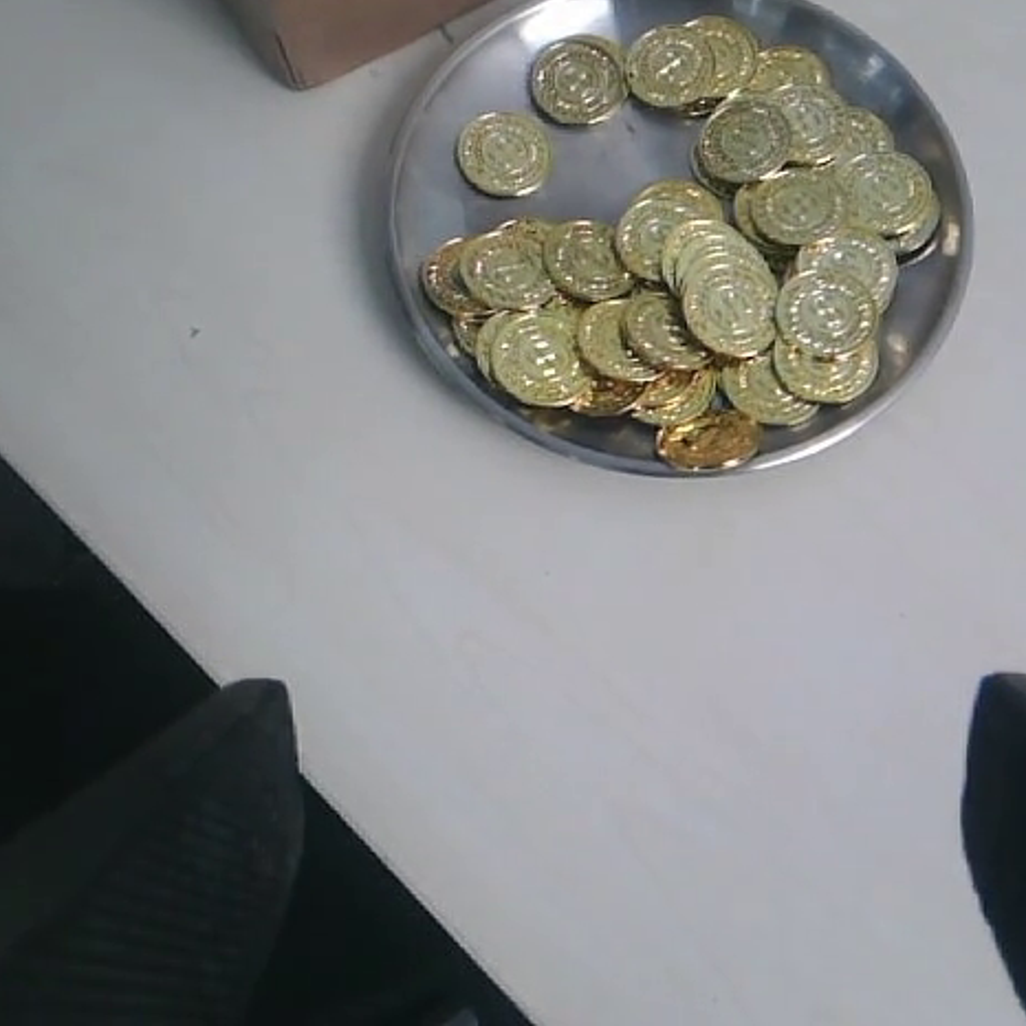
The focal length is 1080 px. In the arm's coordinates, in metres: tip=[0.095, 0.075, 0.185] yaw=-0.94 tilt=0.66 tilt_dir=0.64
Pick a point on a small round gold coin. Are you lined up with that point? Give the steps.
Small round gold coin: at (718, 441)
Going straight down, the gripper lands at: (620, 780)
Offset right in the image ≈ 0.031 m
Offset up in the image ≈ 0.107 m
Image right, in the arm's axes = (cos(yaw), sin(yaw)) = (cos(-0.94), sin(-0.94)) = (0.590, -0.808)
Image up, in the arm's axes = (-sin(yaw), cos(yaw)) = (0.808, 0.590)
Move = offset right × image right + offset up × image up = 0.031 × (0.590, -0.808) + 0.107 × (0.808, 0.590) = (0.105, 0.038) m
New position = tip + move = (0.095, 0.075) + (0.105, 0.038) = (0.200, 0.113) m
Length of the move = √(0.105² + 0.038²) = 0.112 m
Lined up (within 0.02 m)? 0.112 ≥ 0.02, so no
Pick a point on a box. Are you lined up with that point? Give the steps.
Box: at (315, 23)
Going straight down, the gripper lands at: (620, 780)
Offset right in the image ≈ -0.112 m
Offset up in the image ≈ 0.259 m
Image right, in the arm's axes = (cos(yaw), sin(yaw)) = (cos(-0.94), sin(-0.94)) = (0.590, -0.808)
Image up, in the arm's axes = (-sin(yaw), cos(yaw)) = (0.808, 0.590)
Move = offset right × image right + offset up × image up = -0.112 × (0.590, -0.808) + 0.259 × (0.808, 0.590) = (0.143, 0.243) m
New position = tip + move = (0.095, 0.075) + (0.143, 0.243) = (0.238, 0.318) m
Length of the move = √(0.143² + 0.243²) = 0.282 m
Lined up (within 0.02 m)? 0.282 ≥ 0.02, so no
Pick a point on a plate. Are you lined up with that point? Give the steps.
Plate: at (606, 161)
Going straight down, the gripper lands at: (620, 780)
Offset right in the image ≈ -0.008 m
Offset up in the image ≈ 0.224 m
Image right, in the arm's axes = (cos(yaw), sin(yaw)) = (cos(-0.94), sin(-0.94)) = (0.590, -0.808)
Image up, in the arm's axes = (-sin(yaw), cos(yaw)) = (0.808, 0.590)
Move = offset right × image right + offset up × image up = -0.008 × (0.590, -0.808) + 0.224 × (0.808, 0.590) = (0.176, 0.139) m
New position = tip + move = (0.095, 0.075) + (0.176, 0.139) = (0.271, 0.214) m
Length of the move = √(0.176² + 0.139²) = 0.224 m
Lined up (within 0.02 m)? 0.224 ≥ 0.02, so no
